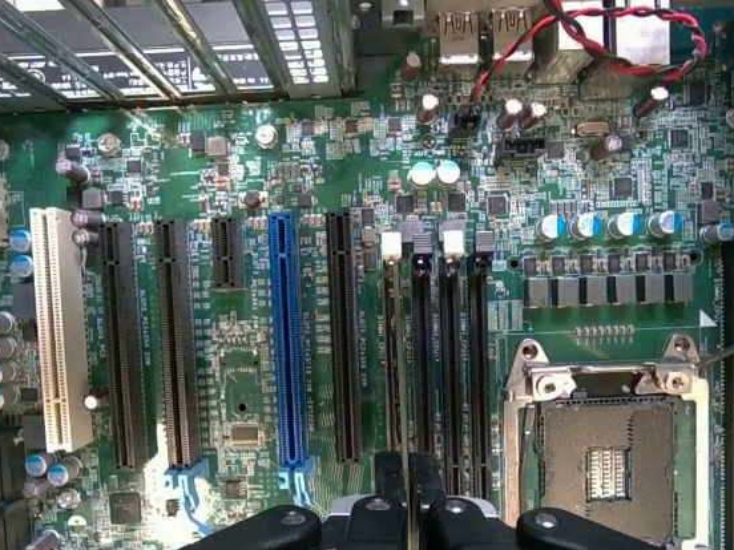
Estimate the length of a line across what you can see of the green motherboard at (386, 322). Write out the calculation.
Physical size ≈ 23.9 cm
Edges: (71, 339), (721, 305)
Apparent size = sqrt((721 - 71)^2 + (339 - 305)^2) = 651 px
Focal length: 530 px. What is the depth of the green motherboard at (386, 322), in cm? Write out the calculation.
Depth = focal length * physical size / apparent size = 530 * 23.9 / 651 = 19.5 cm
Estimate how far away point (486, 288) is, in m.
0.189
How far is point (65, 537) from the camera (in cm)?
20.1
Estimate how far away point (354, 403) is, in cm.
19.0
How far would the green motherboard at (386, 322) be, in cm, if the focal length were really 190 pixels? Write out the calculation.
Depth = focal length * physical size / apparent size = 190 * 23.9 / 651 = 7.0 cm
